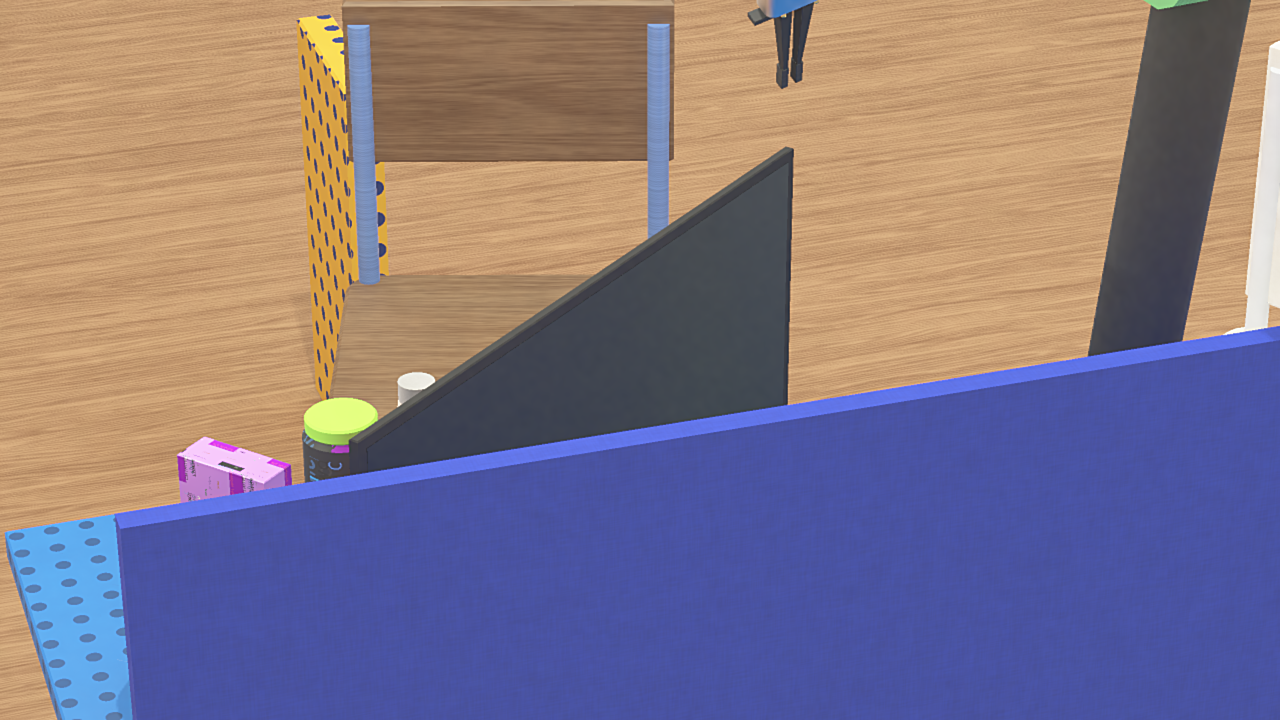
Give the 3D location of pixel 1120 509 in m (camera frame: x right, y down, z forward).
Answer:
(0.344, 0.107, 2.304)

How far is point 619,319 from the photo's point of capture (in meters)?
2.410

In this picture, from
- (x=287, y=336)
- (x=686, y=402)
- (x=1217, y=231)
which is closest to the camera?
(x=686, y=402)

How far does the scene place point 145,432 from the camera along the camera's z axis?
482.0 cm

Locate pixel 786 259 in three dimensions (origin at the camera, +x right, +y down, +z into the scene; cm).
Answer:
(11.9, -8.2, 262.0)

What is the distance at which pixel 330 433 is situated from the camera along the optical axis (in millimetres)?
2933

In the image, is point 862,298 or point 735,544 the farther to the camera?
point 862,298

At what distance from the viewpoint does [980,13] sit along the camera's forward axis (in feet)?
20.747

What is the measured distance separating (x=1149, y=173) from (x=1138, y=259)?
0.075 meters

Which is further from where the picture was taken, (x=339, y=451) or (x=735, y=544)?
(x=339, y=451)

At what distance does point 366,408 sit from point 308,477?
0.273 feet

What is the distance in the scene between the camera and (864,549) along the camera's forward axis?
2247mm

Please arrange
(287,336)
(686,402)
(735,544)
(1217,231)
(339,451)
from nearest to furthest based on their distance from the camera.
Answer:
1. (735,544)
2. (686,402)
3. (339,451)
4. (287,336)
5. (1217,231)

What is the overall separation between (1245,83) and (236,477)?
3.647 meters

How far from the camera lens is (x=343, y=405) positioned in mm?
2977

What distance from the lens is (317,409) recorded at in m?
2.970

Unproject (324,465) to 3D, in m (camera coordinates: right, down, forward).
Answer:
(-0.289, 0.097, 2.947)

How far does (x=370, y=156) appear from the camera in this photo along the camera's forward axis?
163.14 inches

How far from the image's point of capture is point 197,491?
108.84 inches

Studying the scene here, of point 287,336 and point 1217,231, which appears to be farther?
point 1217,231

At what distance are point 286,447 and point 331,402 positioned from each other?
1816mm

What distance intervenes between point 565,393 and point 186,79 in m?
3.784

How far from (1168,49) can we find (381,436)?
641 mm
